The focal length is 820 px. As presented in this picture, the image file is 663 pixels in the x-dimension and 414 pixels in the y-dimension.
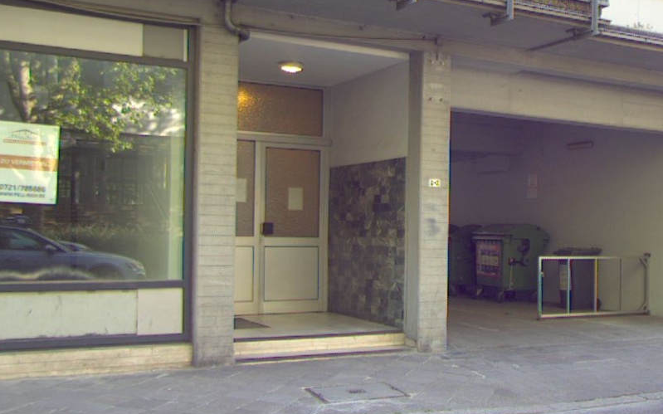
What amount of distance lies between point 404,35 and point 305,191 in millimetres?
3347

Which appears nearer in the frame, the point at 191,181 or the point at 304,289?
the point at 191,181

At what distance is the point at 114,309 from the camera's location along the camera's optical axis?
814 cm

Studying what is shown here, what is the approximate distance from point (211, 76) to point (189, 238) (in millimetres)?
1568

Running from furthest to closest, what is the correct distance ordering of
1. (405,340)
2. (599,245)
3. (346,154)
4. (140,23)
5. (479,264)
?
(479,264), (599,245), (346,154), (405,340), (140,23)

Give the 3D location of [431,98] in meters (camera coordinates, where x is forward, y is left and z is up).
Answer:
(9.47, -1.18, 1.21)

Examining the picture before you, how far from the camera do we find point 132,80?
9655 mm

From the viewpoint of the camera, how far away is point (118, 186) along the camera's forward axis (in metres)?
11.7

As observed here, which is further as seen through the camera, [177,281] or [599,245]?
[599,245]

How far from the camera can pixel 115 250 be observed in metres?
11.8

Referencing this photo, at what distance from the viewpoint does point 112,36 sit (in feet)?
26.6

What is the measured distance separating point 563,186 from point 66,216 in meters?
10.0

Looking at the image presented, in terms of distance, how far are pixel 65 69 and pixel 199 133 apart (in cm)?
172

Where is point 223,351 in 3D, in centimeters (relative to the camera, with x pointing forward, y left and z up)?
(847, 108, -142)

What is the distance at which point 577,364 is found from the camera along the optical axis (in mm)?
8645

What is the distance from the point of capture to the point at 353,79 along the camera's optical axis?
10.9 m

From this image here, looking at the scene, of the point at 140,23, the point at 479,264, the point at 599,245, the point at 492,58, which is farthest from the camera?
the point at 479,264

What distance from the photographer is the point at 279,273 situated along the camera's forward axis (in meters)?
11.3

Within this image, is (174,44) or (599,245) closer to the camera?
(174,44)

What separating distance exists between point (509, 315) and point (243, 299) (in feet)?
12.7

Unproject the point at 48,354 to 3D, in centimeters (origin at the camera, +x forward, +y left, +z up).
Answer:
(788, 260, -133)

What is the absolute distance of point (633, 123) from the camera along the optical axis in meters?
11.7

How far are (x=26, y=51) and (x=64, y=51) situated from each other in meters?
0.40
